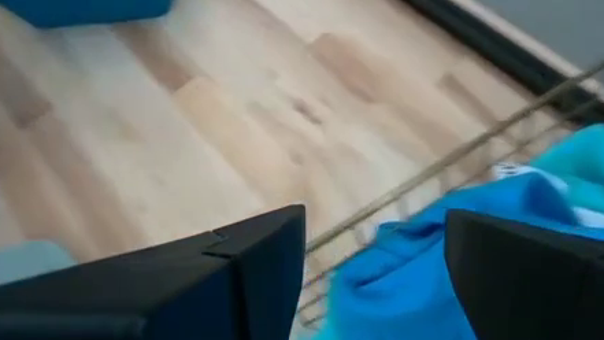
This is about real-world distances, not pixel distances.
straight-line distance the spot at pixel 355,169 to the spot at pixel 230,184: 4.2 inches
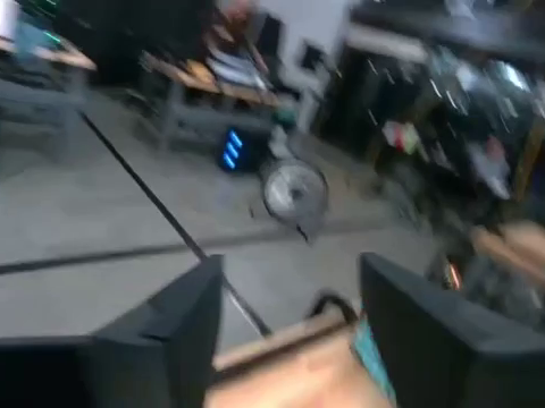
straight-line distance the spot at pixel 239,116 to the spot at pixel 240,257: 74.7 inches
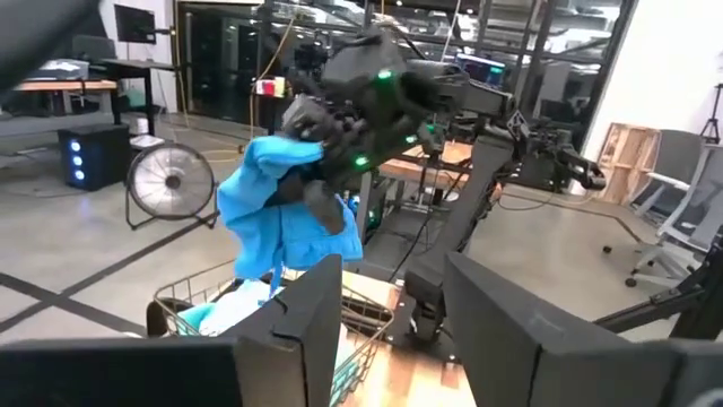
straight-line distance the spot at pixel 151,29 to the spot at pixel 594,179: 175.1 inches
